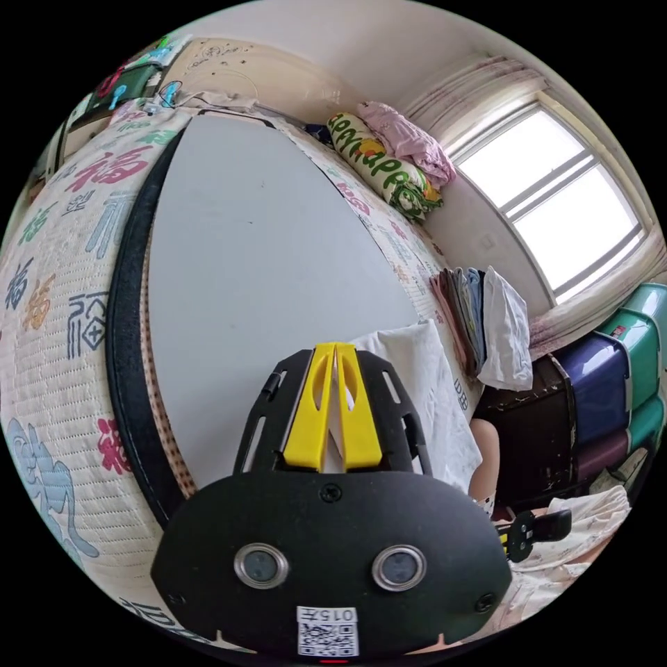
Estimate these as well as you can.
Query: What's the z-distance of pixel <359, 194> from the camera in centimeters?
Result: 103.0 cm
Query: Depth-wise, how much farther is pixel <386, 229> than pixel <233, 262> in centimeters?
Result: 66.4 cm
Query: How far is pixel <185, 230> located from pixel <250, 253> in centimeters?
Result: 14.1 cm
